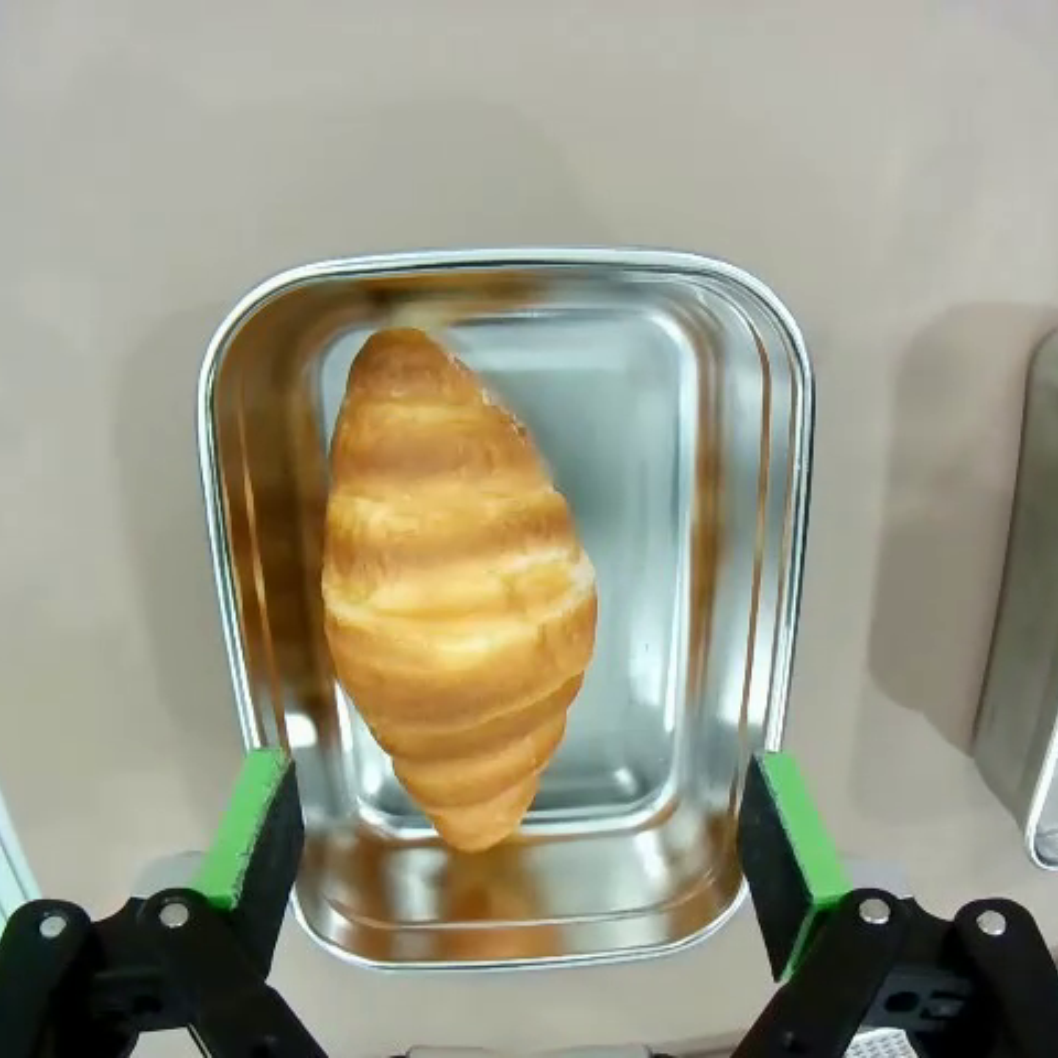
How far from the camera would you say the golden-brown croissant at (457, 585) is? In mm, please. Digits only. 177
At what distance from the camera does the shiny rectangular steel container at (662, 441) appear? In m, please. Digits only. 0.213
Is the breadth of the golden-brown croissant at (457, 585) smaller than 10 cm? Yes.
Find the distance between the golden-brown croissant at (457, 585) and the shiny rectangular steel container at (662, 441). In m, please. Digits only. 0.073
